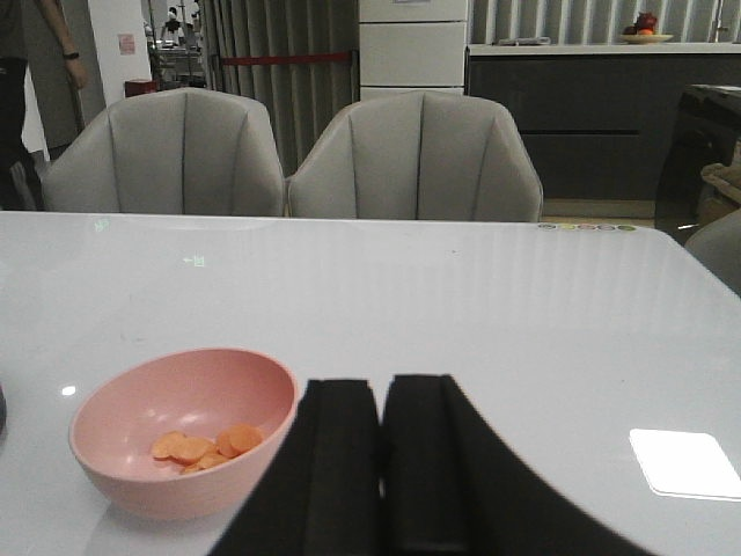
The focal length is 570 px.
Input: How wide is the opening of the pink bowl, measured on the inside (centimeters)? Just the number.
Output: 12.9
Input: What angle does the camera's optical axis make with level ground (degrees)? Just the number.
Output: 23
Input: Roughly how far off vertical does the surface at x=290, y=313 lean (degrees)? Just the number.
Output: 90
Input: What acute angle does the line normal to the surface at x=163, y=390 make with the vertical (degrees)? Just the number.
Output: 69
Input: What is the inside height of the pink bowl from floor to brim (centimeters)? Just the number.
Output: 5.0
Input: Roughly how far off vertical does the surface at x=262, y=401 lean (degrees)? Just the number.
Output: 25
